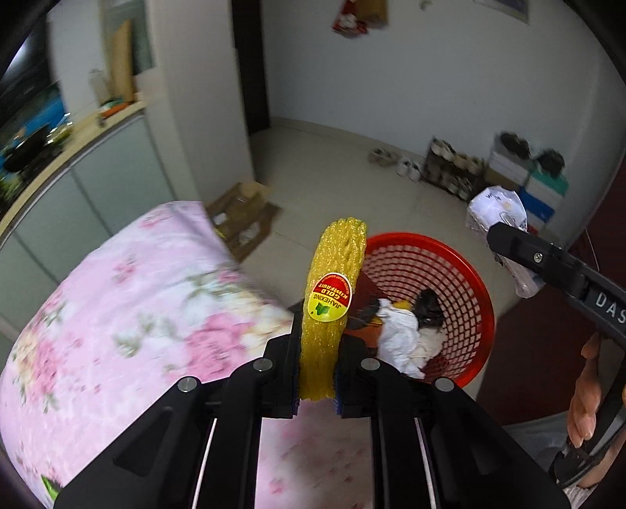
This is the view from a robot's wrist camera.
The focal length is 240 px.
distant one of point <470, 146>, point <506, 164> - point <470, 146>
distant one of point <280, 58>, point <456, 248> - point <280, 58>
distant one of point <416, 169>, point <463, 235> - point <416, 169>
distance camera to point <506, 294> - 1.0 metres
point <506, 294> to point <463, 235> straight line - 0.4 metres
distance between point <416, 169> and point <470, 146> - 0.5 metres
line length point <506, 164> to point <280, 58> - 1.9 metres
